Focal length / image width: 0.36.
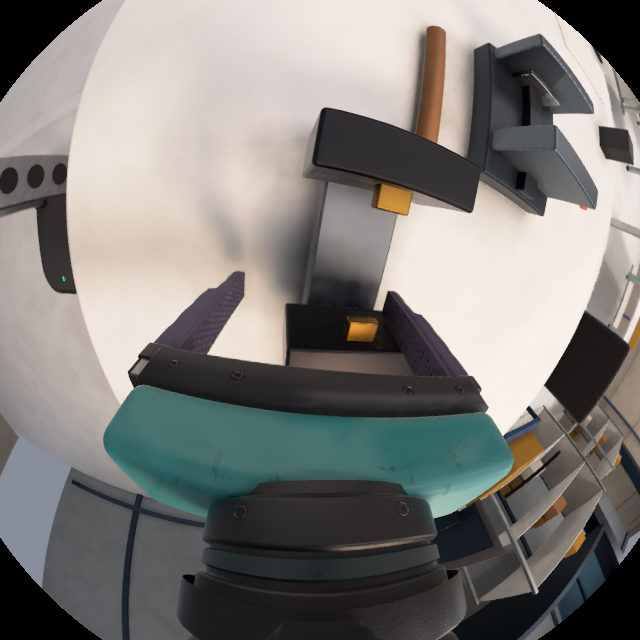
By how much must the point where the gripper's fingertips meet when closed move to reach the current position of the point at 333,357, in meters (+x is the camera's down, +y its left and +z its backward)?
(0.051, -0.013, 0.047)

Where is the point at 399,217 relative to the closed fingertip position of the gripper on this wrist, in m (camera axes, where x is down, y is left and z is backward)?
(-0.083, -0.087, -0.012)

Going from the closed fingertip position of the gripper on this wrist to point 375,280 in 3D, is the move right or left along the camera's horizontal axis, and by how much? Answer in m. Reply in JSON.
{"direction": "right", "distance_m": 0.057}

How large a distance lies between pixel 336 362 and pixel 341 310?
0.066 meters

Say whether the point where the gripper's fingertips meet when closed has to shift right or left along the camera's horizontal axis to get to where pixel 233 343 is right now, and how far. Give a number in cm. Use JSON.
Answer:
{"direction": "left", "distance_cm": 9.9}

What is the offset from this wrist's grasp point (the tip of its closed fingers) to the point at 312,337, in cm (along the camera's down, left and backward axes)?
(3.7, 0.2, 4.0)

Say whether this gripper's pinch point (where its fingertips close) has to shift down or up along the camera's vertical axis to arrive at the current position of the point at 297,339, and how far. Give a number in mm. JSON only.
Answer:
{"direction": "down", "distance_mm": 38}

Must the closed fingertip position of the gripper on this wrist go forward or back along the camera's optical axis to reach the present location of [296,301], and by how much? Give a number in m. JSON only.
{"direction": "forward", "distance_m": 0.044}

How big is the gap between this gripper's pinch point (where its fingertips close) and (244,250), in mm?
83

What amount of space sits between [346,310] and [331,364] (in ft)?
0.229

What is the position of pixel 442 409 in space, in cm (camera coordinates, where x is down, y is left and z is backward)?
(3.1, -4.2, -6.8)

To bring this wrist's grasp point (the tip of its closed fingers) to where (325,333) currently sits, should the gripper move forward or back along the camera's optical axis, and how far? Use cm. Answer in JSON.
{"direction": "back", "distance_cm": 3.2}

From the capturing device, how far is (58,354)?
94.0cm

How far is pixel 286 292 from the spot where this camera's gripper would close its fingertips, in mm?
49

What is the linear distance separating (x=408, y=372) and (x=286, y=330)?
0.105 meters

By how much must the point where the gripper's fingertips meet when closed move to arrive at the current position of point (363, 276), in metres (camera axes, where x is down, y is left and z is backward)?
(-0.016, -0.044, -0.006)

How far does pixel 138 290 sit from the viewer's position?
0.693 feet

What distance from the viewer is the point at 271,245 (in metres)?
0.217

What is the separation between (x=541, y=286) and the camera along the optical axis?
0.988ft

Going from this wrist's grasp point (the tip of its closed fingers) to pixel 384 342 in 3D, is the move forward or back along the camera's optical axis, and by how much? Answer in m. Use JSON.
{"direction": "back", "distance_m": 0.030}
